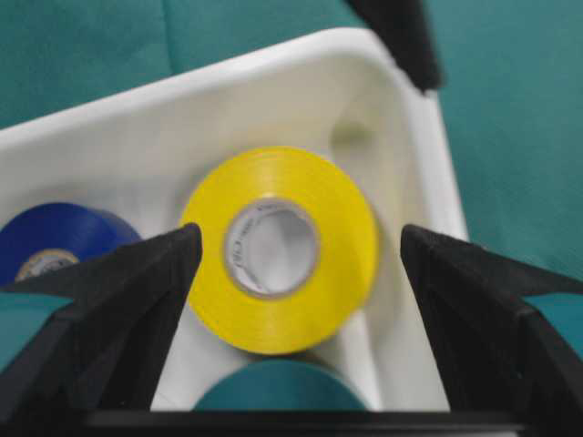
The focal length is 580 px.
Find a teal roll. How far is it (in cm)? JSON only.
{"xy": [271, 384], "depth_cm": 19.7}
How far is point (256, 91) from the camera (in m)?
0.195
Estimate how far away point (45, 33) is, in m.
0.267
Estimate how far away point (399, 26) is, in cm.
8.9
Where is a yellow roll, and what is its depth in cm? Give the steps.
Position in the image: (278, 179)
Edge pixels: (270, 148), (291, 352)
Span in pixels = √((291 - 270)² + (352 - 148)²) = 205 px
Actual span ≈ 7.0 cm
Depth = focal length · actual span / span in pixels = 580 · 7.0 / 205 = 19.8 cm
